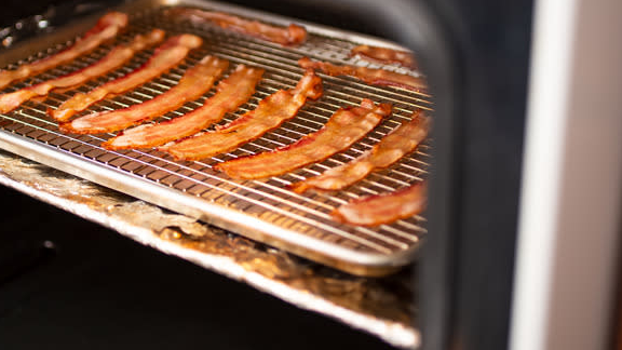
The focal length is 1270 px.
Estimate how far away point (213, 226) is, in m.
0.881
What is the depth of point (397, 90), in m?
1.044
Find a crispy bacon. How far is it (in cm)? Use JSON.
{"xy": [310, 144], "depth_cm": 95.0}
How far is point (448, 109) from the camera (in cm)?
64.2
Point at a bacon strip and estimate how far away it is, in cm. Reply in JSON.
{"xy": [78, 75], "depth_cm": 110.4}
